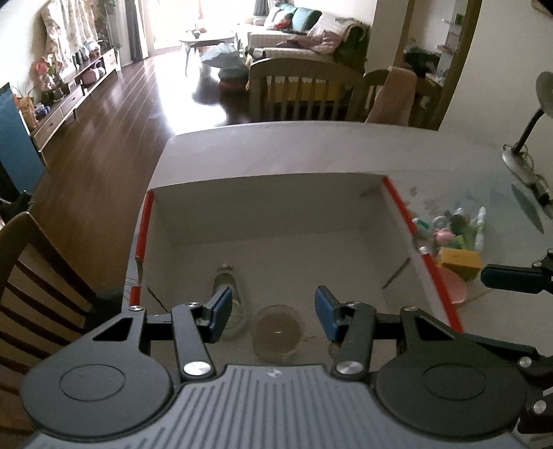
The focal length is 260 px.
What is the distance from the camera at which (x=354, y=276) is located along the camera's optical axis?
326 millimetres

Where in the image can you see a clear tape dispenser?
[226, 276]

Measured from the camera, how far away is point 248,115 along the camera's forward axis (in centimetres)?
206.0

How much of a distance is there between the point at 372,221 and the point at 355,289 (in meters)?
0.095

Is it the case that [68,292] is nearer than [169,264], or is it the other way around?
[169,264]

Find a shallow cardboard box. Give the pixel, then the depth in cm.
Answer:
[346,221], 35.3 cm

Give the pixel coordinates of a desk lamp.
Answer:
[524,136]

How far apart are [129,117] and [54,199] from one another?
110.9 centimetres

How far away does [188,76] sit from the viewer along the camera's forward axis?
266.4 cm

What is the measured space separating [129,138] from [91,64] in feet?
5.630

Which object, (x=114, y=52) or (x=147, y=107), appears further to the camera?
(x=114, y=52)

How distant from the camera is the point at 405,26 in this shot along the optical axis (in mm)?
1471

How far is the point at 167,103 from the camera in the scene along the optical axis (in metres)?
2.208

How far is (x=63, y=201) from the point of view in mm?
1353

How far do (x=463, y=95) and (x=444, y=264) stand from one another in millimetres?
1209

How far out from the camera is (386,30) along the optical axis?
1.514 m

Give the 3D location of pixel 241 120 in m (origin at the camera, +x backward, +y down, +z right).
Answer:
(-2.009, -0.865, -0.288)

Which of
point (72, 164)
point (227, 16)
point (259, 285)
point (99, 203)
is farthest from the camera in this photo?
point (227, 16)

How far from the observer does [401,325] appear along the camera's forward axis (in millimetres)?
84

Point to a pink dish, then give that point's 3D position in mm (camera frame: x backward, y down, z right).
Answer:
(453, 287), at (-302, 89, 257)

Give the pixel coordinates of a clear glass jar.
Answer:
(277,332)

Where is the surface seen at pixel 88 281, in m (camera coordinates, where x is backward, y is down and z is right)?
(-1.049, 0.289, -0.964)

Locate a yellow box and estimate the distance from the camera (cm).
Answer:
(460, 259), 31.0 cm
